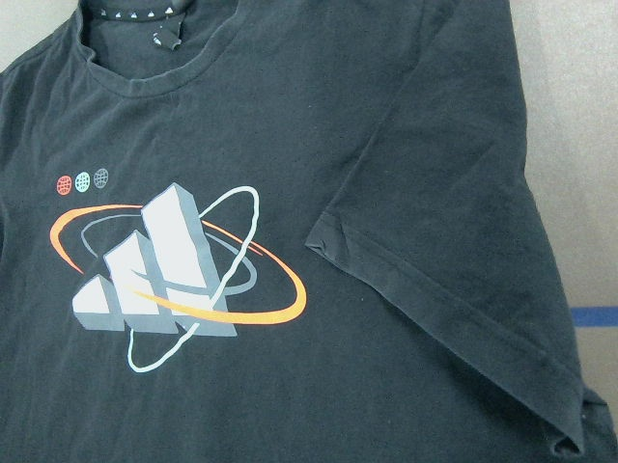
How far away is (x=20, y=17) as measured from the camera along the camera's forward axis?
0.464m

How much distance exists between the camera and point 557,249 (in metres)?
0.235

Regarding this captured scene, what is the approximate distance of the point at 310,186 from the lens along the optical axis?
11.72 inches

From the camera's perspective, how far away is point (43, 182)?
16.23 inches

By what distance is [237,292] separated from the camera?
0.311m

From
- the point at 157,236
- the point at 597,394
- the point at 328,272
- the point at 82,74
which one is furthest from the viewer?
the point at 82,74

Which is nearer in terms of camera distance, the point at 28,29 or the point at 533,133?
the point at 533,133

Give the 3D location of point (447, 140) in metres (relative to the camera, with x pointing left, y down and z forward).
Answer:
(-0.079, -0.052, 0.256)

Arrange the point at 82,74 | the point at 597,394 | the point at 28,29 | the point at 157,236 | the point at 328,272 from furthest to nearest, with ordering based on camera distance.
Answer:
the point at 28,29
the point at 82,74
the point at 157,236
the point at 328,272
the point at 597,394

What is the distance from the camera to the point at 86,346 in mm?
364

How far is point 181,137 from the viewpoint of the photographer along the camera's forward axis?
35.1 cm

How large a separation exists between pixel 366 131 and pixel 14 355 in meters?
0.367

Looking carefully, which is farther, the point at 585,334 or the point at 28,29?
the point at 28,29

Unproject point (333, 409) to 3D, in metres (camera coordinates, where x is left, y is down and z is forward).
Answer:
(-0.014, 0.109, 0.270)

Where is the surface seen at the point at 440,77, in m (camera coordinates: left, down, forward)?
(-0.078, -0.091, 0.266)

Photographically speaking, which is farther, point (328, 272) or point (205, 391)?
point (205, 391)

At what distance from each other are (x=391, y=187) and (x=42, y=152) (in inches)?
13.35

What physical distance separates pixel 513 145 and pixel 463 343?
10.8 centimetres

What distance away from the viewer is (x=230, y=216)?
1.058 ft

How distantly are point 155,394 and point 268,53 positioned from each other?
26.3 centimetres

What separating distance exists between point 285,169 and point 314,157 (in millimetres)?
23

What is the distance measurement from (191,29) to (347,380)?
295 mm

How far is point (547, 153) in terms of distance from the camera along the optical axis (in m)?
0.244
